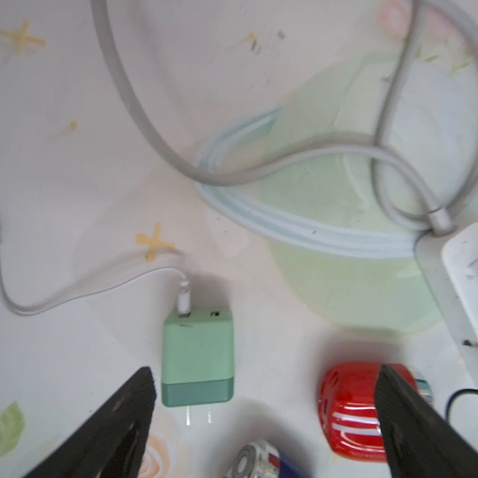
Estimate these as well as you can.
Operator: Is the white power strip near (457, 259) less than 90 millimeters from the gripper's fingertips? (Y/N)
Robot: N
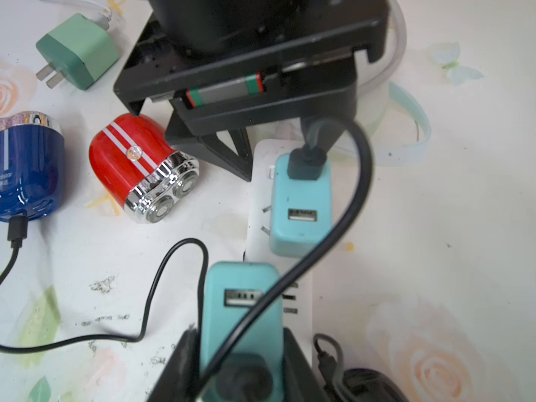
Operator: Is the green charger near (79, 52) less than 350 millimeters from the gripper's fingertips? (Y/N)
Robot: Y
